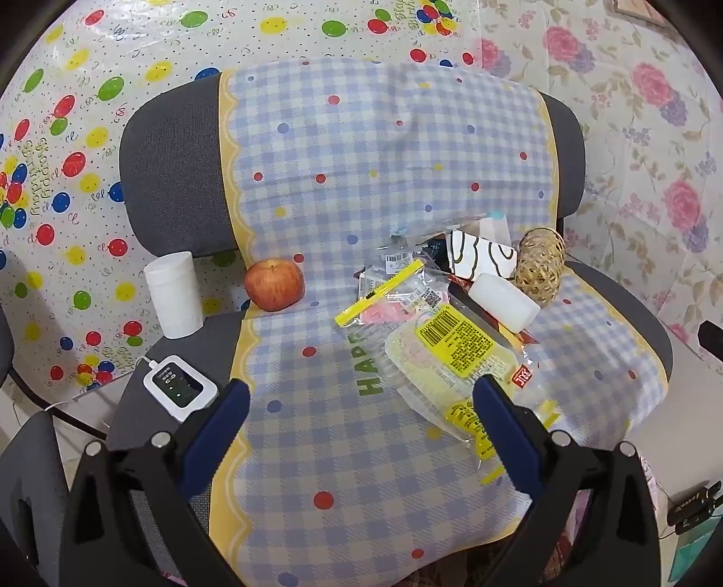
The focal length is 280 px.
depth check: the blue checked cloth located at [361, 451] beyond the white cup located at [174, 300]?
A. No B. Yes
A. No

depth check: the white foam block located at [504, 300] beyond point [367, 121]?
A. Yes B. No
B. No

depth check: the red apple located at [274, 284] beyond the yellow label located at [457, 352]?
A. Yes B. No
A. Yes

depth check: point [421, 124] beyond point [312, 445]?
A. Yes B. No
A. Yes

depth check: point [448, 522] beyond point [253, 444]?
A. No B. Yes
A. No

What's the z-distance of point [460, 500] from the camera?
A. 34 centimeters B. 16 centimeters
B. 16 centimeters

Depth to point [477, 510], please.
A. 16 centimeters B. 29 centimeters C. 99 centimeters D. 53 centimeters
A. 16 centimeters

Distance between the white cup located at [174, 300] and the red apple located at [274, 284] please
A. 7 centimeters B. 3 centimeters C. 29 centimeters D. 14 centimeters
D. 14 centimeters

